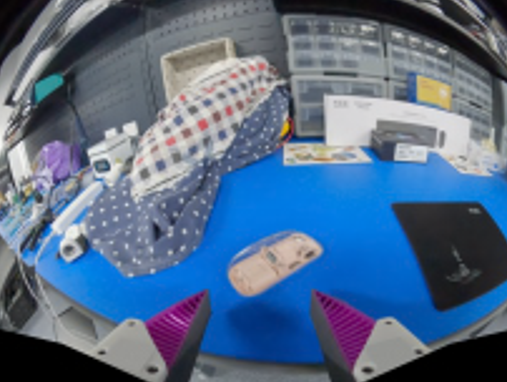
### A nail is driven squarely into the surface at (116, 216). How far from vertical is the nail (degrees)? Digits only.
41

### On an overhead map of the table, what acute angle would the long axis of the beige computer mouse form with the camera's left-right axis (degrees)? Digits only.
31

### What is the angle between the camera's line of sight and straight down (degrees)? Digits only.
61

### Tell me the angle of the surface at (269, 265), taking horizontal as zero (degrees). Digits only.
8

